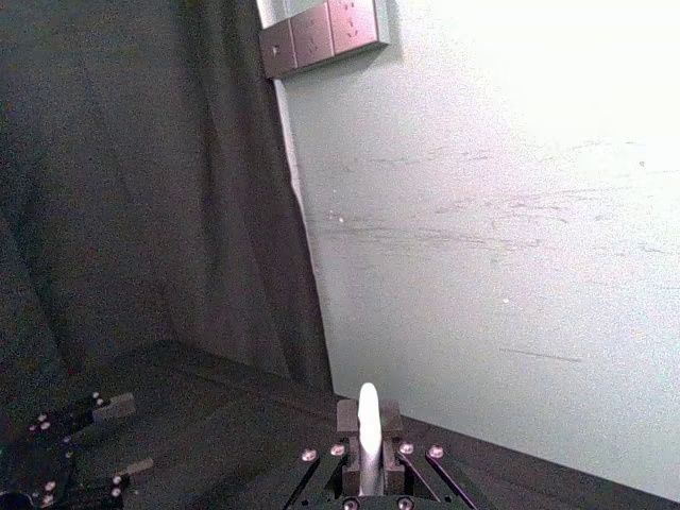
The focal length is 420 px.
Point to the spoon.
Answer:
[367,415]

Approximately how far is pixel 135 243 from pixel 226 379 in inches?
12.86

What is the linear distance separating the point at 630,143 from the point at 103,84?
2.638 ft

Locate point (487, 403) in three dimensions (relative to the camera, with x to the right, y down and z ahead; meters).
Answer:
(0.275, 0.275, 0.776)

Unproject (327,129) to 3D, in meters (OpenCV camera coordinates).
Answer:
(-0.023, -0.247, 0.816)

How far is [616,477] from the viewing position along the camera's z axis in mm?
670

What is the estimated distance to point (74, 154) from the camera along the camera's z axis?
0.69 meters

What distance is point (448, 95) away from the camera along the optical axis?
659mm

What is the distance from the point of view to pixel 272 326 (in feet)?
3.06

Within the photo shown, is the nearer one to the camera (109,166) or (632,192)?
(632,192)

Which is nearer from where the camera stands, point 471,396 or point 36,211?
point 36,211

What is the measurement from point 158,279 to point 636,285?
80.3cm

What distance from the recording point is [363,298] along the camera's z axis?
88.3 cm

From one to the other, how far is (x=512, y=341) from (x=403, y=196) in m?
0.32

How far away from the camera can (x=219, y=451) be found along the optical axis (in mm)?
479

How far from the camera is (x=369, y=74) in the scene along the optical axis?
73.0cm

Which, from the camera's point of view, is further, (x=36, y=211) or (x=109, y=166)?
(x=109, y=166)

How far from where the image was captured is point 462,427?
825 millimetres
